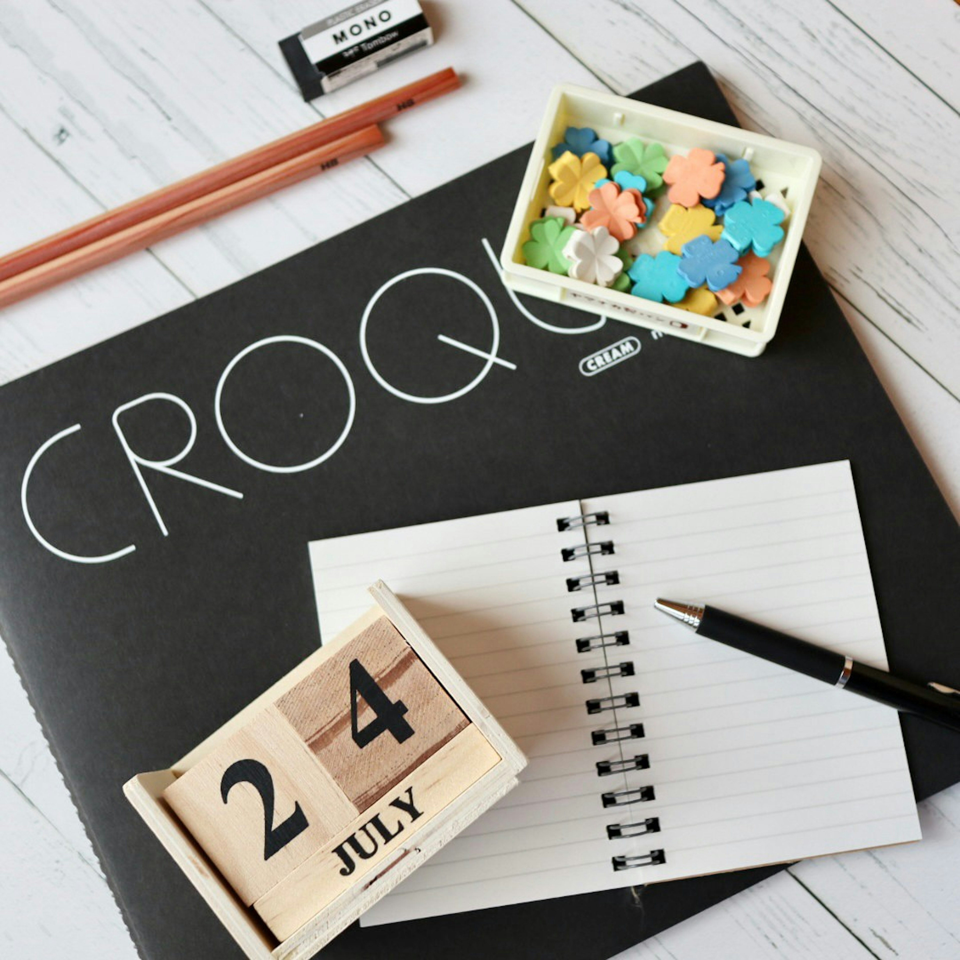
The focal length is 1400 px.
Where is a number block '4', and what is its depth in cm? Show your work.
Pixel: (372, 712)
Edges: (357, 808), (386, 618)
Span in pixels = sqrt((386 - 357)^2 + (808 - 618)^2) = 192 px
Actual span ≈ 4.7 cm
Depth = focal length * actual span / span in pixels = 1400 * 4.7 / 192 = 34.3 cm
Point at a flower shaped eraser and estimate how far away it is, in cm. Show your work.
Pixel: (659, 277)
Edges: (631, 267), (687, 289)
Span in pixels = sqrt((687 - 631)^2 + (289 - 267)^2) = 60 px
Actual span ≈ 1.7 cm
Depth = focal length * actual span / span in pixels = 1400 * 1.7 / 60 = 39.7 cm
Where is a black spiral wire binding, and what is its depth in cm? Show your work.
Pixel: (617, 698)
Edges: (583, 514), (637, 865)
Span in pixels = sqrt((637 - 583)^2 + (865 - 514)^2) = 355 px
Actual span ≈ 9.8 cm
Depth = focal length * actual span / span in pixels = 1400 * 9.8 / 355 = 38.6 cm
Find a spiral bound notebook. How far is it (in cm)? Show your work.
Pixel: (646, 683)
Edges: (324, 635), (896, 716)
Span in pixels = sqrt((896 - 324)^2 + (716 - 635)^2) = 578 px
Actual span ≈ 15.9 cm
Depth = focal length * actual span / span in pixels = 1400 * 15.9 / 578 = 38.5 cm
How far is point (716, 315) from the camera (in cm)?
38.9
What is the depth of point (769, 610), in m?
0.389
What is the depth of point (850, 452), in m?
0.394
